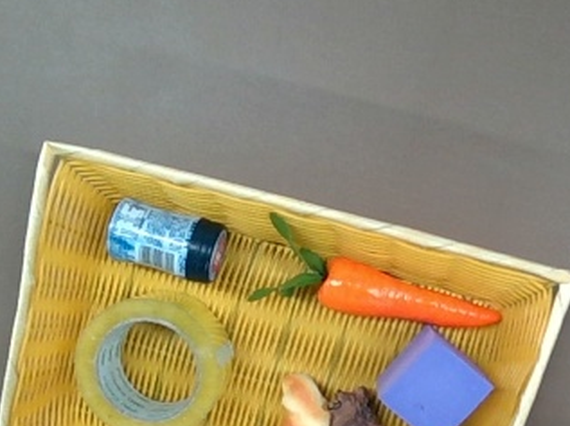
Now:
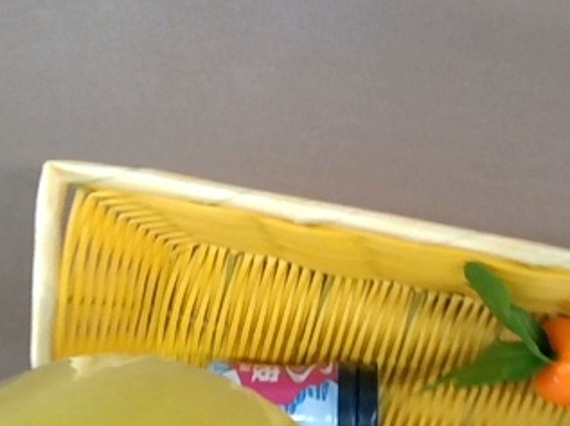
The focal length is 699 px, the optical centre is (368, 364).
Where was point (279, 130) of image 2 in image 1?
[182, 142]
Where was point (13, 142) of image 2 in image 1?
[28, 139]
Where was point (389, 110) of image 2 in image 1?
[245, 135]
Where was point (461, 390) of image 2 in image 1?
[281, 302]
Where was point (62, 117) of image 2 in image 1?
[58, 127]
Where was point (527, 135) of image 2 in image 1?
[324, 155]
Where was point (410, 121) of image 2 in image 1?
[257, 142]
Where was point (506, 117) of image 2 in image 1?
[311, 144]
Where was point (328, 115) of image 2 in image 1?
[210, 136]
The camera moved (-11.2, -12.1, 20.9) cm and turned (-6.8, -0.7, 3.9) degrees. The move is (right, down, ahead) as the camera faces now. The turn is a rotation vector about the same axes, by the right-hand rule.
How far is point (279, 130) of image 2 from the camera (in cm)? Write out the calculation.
Same point in image 1: (182, 142)
Lens distortion: small
With the camera's turn undone = (182, 142) rotated by (6.8, 0.7, -3.9) degrees = (165, 61)
Disparity in x = 165 - 279 = -114 px
Pixels from centre = 165 - 368 = -203 px
Depth = (focal length × move right - pixels from centre × move ahead) / disparity = (699 × (-11.2) - (-203) × 20.9) / (-114) = (-7828.8 - (-4242.7)) / (-114) = -3586.1 / (-114) = 31.5 cm
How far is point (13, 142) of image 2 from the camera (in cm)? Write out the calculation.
Same point in image 1: (28, 139)
Lens distortion: small
With the camera's turn undone = (28, 139) rotated by (6.8, 0.7, -3.9) degrees = (6, 70)
Disparity in y = 70 - 142 = -72 px
Pixels from centre = 70 - 364 = -294 px
Depth = (focal length × move down - pixels from centre × move ahead) / disparity = (699 × (-12.1) - (-294) × 20.9) / (-72) = (-8457.9 - (-6144.6)) / (-72) = -2313.3 / (-72) = 32.1 cm
